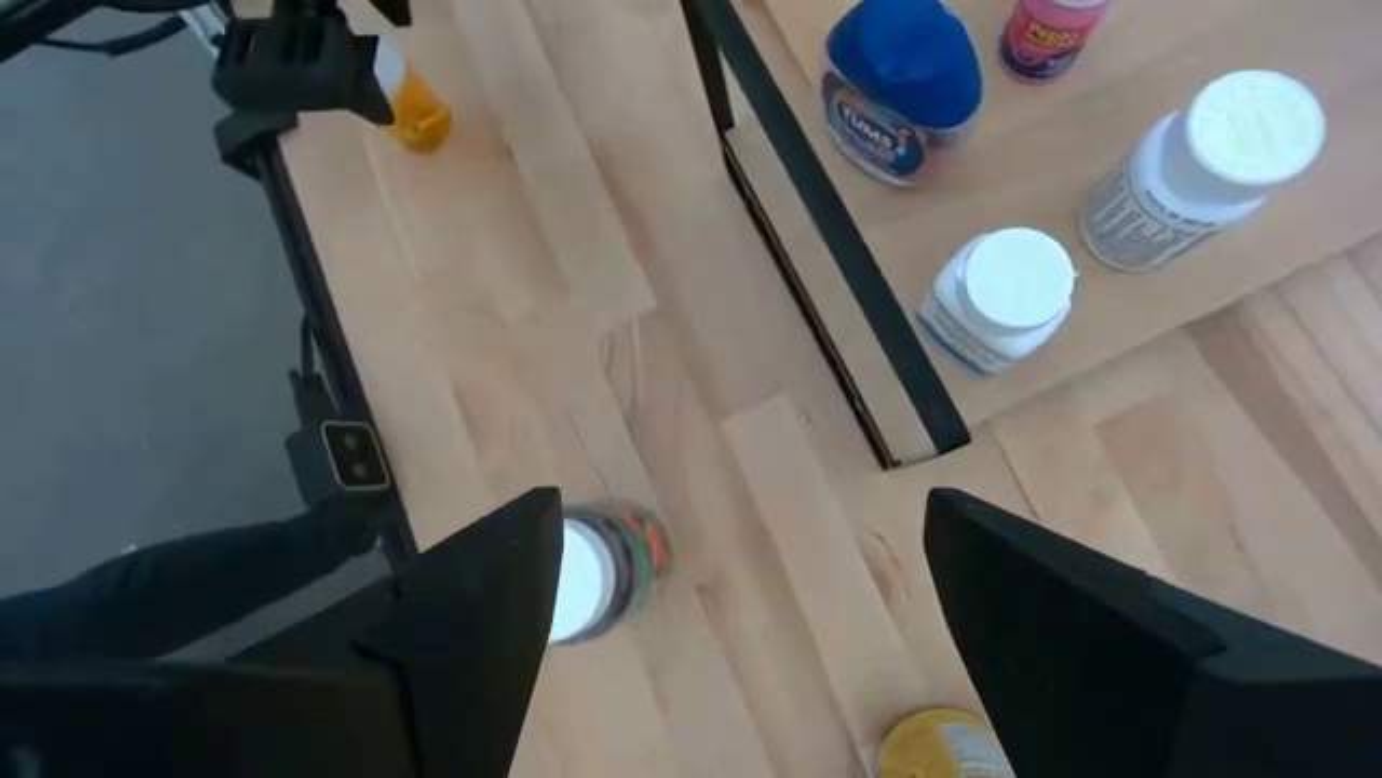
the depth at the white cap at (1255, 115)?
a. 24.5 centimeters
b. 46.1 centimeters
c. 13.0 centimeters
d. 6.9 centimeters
a
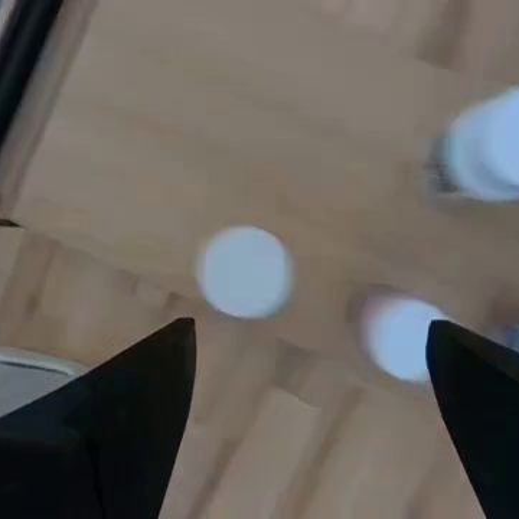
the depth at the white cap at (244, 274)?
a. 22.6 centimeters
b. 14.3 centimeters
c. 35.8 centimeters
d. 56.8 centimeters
a
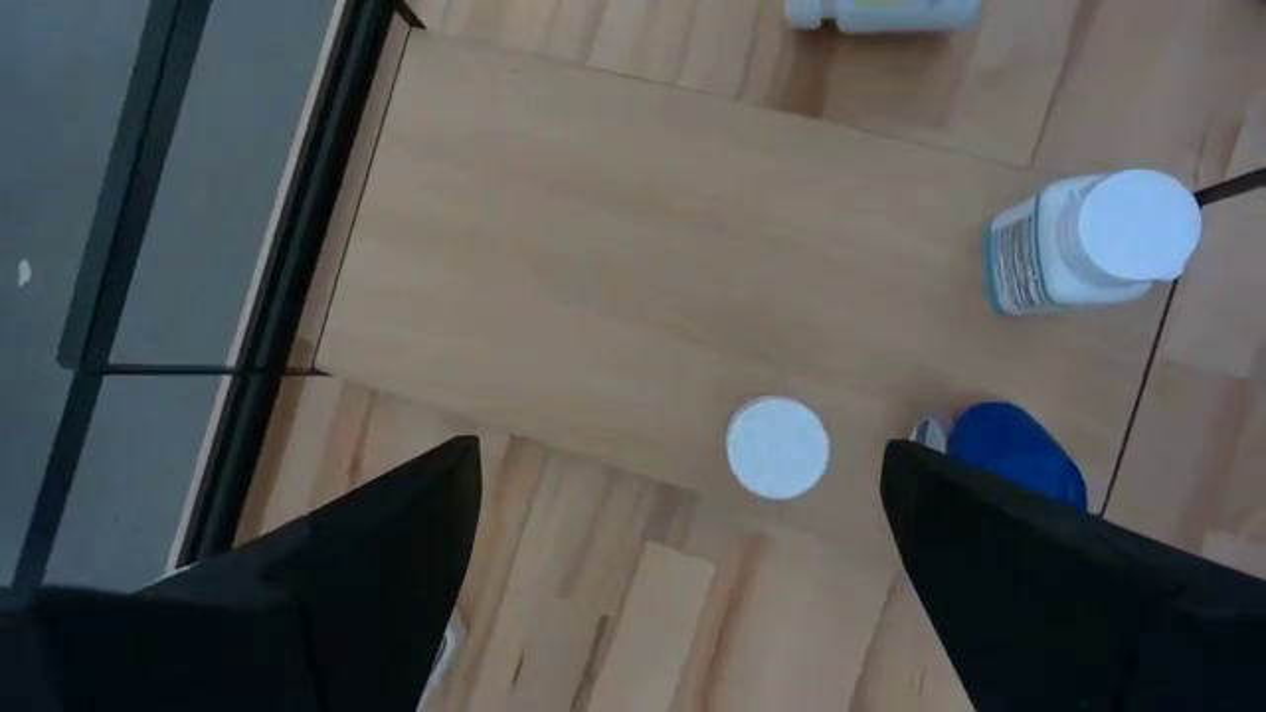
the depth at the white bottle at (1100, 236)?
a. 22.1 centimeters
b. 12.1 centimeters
a
